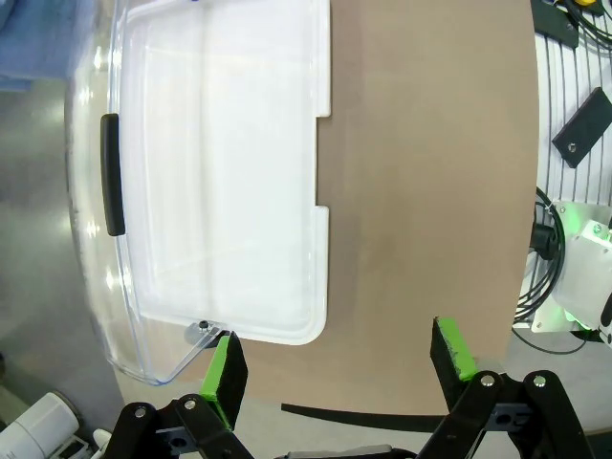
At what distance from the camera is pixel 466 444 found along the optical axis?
0.07 meters

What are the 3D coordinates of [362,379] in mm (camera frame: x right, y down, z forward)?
(81, 205, 458)

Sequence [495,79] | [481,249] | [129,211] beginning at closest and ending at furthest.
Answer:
1. [495,79]
2. [481,249]
3. [129,211]

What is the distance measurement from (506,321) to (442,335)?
362 mm

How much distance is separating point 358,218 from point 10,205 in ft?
8.21

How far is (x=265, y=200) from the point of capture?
0.41 meters

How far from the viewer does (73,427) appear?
6.856ft

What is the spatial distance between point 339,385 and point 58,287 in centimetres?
211.0

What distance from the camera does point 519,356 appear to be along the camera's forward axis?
61.0cm

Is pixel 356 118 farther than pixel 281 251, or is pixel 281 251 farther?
pixel 281 251

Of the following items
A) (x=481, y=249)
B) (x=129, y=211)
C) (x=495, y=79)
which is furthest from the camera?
(x=129, y=211)

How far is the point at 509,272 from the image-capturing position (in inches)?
15.01

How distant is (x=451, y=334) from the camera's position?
0.12 metres

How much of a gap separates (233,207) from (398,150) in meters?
0.21

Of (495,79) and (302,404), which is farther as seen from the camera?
(302,404)

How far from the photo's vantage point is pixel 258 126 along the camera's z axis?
39.1cm

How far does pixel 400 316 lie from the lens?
423mm

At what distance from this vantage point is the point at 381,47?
0.35 m

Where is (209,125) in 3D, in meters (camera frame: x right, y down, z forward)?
(-0.118, -0.134, 0.405)

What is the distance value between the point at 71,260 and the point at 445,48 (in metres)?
2.10

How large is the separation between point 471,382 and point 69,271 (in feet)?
7.28

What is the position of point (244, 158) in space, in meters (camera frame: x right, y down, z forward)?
(-0.073, -0.091, 0.405)

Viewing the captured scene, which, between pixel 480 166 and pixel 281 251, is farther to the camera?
pixel 281 251
